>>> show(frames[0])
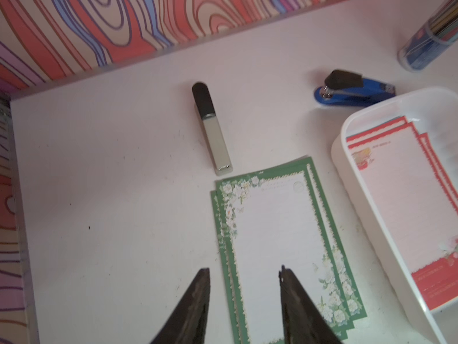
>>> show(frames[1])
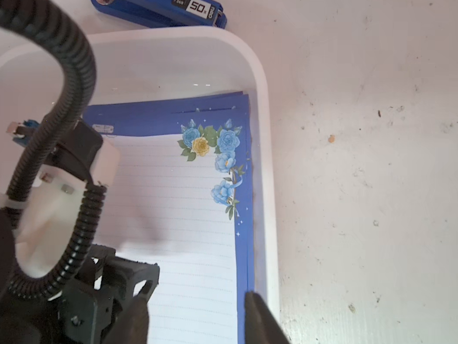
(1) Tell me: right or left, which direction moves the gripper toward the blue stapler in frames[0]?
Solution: right
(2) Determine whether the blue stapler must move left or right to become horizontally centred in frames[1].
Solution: right
